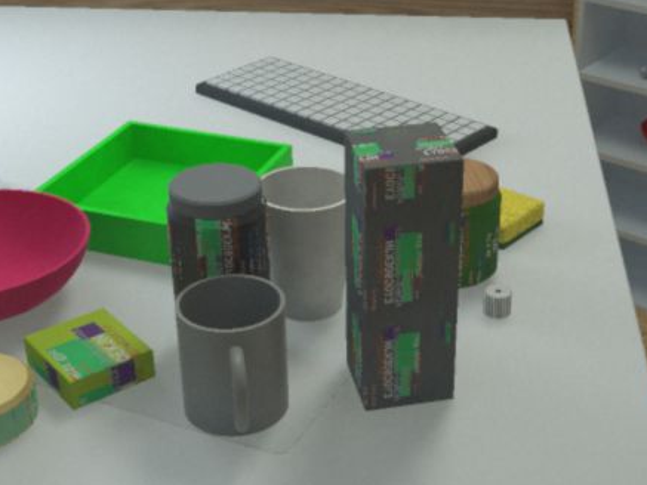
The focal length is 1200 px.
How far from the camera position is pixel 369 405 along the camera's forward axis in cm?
89.9

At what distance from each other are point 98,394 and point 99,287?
0.17 m

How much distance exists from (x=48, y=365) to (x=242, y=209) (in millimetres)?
196

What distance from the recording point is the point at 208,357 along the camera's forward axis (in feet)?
2.78

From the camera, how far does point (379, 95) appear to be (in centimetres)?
141.7

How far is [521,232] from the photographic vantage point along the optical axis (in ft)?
3.72

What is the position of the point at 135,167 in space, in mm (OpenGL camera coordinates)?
(-200, 79, -1282)

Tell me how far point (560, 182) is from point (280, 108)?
0.34m

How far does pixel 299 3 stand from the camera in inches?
68.45

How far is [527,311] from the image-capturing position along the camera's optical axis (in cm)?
102.3

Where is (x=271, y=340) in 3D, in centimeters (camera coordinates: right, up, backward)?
(-3.7, -7.0, -85.5)

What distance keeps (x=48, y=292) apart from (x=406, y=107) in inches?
21.43

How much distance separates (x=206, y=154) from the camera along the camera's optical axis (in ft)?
4.16

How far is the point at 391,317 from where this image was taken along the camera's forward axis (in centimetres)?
86.5

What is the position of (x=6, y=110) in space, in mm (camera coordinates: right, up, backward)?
(-375, 157, -1437)

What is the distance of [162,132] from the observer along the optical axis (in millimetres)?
1275

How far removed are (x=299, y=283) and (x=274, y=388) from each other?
0.450 feet
